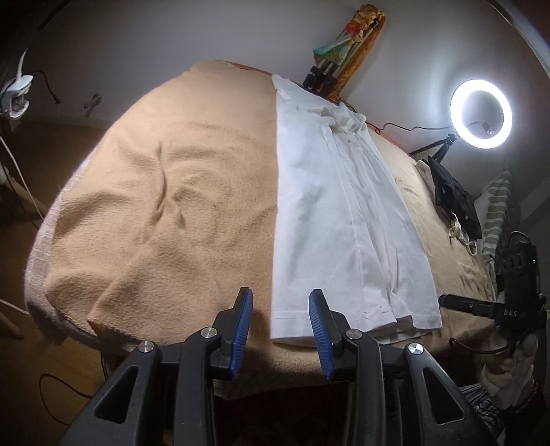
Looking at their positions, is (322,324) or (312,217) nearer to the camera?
(322,324)

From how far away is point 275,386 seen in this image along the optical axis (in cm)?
11.3

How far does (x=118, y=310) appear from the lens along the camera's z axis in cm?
8.9

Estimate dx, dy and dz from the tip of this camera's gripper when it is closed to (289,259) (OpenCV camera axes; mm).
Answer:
(9, -17, 24)

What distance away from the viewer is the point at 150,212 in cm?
13.3

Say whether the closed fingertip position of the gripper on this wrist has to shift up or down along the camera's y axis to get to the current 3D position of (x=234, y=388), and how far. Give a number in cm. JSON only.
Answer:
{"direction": "down", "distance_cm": 5.8}

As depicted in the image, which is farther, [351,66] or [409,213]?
[351,66]

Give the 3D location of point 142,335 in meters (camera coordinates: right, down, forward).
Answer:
(-0.076, 0.056, 0.092)

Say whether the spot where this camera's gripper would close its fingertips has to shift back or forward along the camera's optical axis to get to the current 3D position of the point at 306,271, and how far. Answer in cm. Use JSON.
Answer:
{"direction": "forward", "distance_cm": 2.6}

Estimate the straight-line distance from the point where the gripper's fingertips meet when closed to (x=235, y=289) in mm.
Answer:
28

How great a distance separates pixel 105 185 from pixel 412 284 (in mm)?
323

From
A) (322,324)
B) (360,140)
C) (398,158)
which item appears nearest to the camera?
(322,324)

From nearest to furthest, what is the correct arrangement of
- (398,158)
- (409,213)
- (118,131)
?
(118,131)
(409,213)
(398,158)

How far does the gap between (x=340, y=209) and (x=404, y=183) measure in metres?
0.267

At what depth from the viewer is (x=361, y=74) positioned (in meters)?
0.438

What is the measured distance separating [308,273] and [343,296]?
0.116 feet

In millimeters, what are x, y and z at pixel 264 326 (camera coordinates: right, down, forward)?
(-8, 58, 126)

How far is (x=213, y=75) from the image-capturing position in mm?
303

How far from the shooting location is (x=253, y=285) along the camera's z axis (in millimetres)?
141

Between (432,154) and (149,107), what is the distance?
0.852 meters

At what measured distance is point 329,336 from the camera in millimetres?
73

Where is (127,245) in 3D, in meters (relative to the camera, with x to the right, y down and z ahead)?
(-0.100, 0.007, 0.116)

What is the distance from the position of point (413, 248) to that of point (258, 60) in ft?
1.926

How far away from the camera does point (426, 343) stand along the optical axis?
18.2 cm

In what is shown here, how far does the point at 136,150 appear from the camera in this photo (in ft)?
0.501

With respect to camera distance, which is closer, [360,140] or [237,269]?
[237,269]

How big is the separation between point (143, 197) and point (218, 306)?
9.9 centimetres
